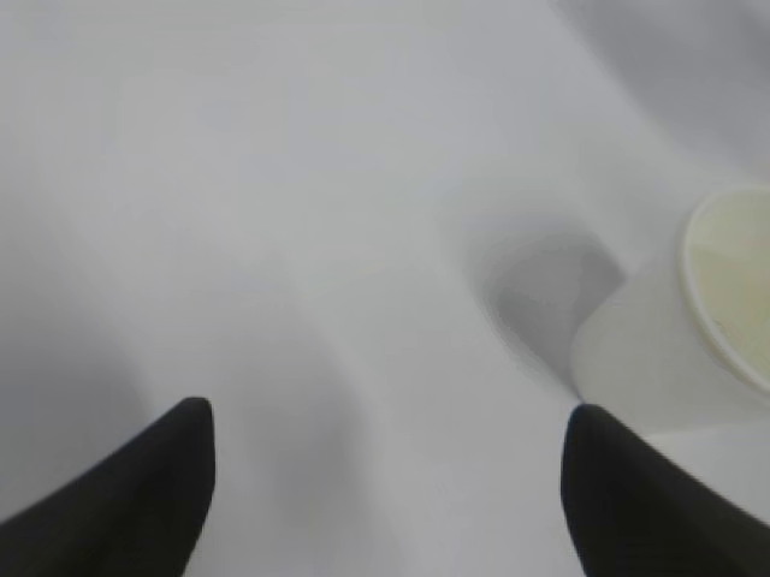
the cup depth estimate ... 7.3in
sideways offset of the cup from fingertips ... right by 3.4in
